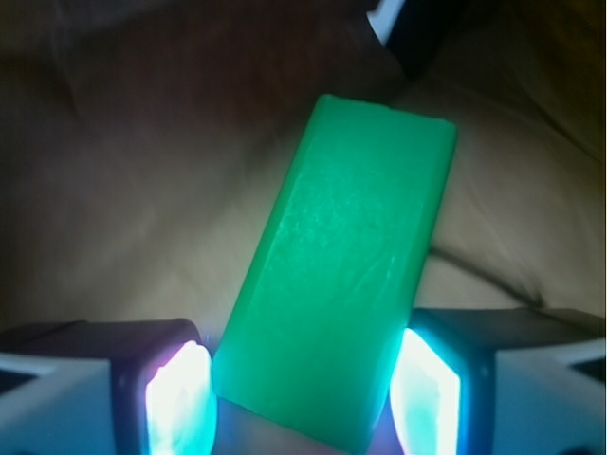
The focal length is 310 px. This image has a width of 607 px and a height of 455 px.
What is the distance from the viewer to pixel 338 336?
78mm

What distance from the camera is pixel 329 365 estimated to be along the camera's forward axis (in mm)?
76

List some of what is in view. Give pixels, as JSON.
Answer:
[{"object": "green block", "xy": [337, 276]}]
